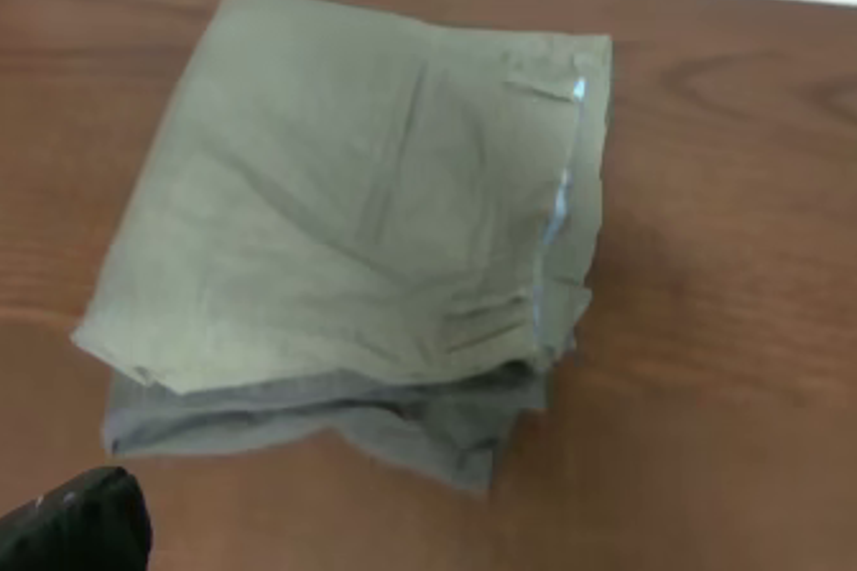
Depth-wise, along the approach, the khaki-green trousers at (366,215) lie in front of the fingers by 38.1 centimetres.
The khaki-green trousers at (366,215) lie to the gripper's left.
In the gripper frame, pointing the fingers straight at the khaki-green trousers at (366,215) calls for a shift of 10.5 centimetres to the left and 14.9 centimetres down.
